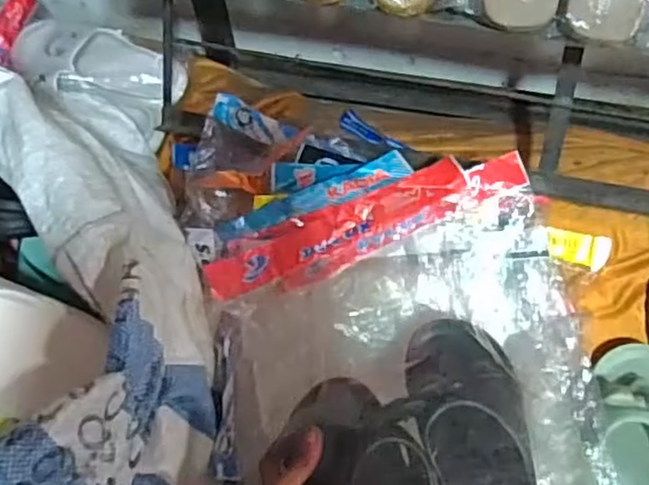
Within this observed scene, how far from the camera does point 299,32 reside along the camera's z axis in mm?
1147

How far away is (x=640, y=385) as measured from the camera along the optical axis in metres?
0.757

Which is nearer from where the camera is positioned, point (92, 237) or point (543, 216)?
point (92, 237)

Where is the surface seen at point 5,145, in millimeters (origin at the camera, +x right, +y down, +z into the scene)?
(-276, -88, 615)

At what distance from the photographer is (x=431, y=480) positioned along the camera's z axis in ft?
1.920

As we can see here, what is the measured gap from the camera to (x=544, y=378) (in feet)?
2.403

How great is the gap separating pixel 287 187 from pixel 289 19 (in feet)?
1.372

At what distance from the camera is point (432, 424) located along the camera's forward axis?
23.33 inches

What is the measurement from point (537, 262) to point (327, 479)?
338 millimetres

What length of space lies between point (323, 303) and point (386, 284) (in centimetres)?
7.5

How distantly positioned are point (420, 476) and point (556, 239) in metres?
0.378

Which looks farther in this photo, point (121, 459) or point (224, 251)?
point (224, 251)

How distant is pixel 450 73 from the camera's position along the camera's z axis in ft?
3.671

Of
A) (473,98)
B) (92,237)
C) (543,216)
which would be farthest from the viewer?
(473,98)

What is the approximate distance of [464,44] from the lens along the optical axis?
3.575ft

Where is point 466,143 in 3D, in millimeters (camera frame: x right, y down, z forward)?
(213, -150, 985)

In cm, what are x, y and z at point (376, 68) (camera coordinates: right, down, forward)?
(9.2, -29.9, 113.0)

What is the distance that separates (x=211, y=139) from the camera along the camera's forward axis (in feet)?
2.857

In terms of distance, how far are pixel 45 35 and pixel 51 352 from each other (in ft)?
2.099

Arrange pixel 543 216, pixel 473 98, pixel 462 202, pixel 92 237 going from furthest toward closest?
pixel 473 98 → pixel 543 216 → pixel 462 202 → pixel 92 237

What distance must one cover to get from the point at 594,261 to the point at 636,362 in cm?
12.9

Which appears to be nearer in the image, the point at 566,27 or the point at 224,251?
the point at 566,27

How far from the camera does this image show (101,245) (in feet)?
1.862
